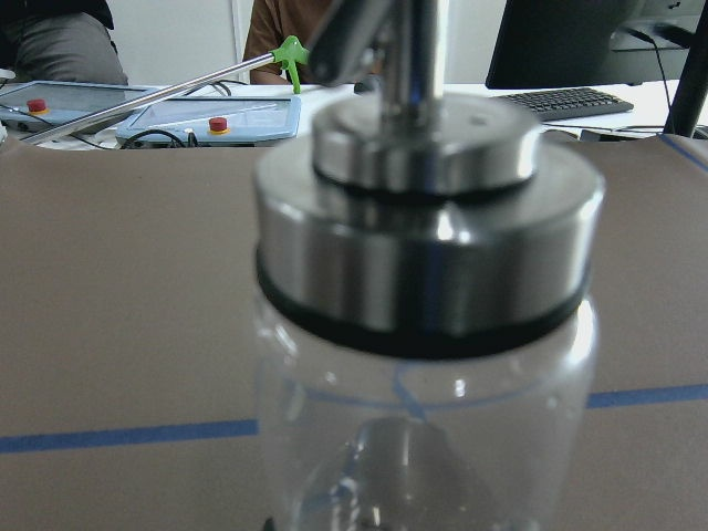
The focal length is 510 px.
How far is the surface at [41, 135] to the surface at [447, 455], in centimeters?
About 83.6 cm
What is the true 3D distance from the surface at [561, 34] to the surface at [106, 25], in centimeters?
About 129.8 cm
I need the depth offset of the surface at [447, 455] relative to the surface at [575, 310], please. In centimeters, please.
About -10.2 cm
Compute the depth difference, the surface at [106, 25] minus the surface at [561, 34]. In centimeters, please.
About 76.2 cm
